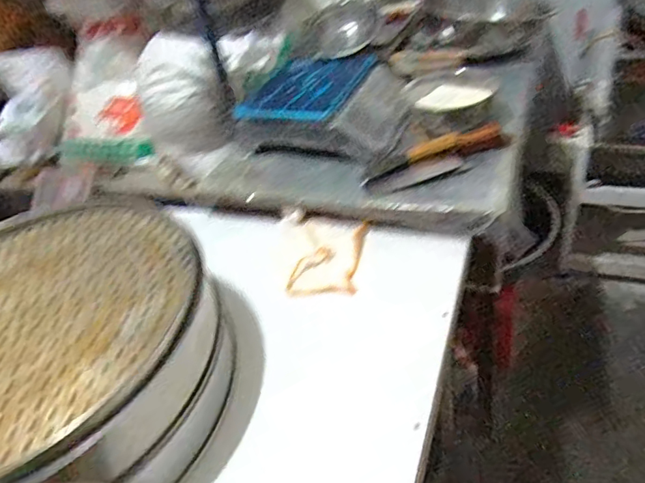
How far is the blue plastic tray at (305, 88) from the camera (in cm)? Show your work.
Edges: (233, 115), (377, 57)
True size ≈ 36.0 cm
Apparent size = sqrt((377 - 233)^2 + (115 - 57)^2) = 155 px
Focal length ≈ 510 px
Depth = focal length * true size / apparent size = 510 * 36.0 / 155 = 118.5 cm
